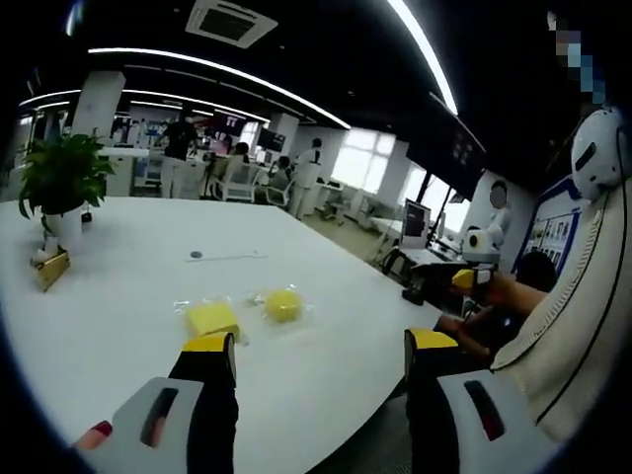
Would the square block at pixel 210,319 be farther from the viewpoint than the white table at pixel 147,227? (yes/no)
Answer: No.
Is the surface at 322,182 nearer to the point the photo was taken from than the round block at pixel 282,304? (yes/no)
Answer: No.
What depth would a depth sensor at the camera report for the surface at 365,253? Reply in plain English.
Answer: Depth: 3.69 m.
Tell me how far it is between the square block at pixel 210,319 and the white table at pixel 147,227. Reply in plain English.
Answer: Around 0.53 m.
how far away is the surface at 147,241 from the camera in this shot
Reply in plain English.
Answer: Depth: 0.50 m.
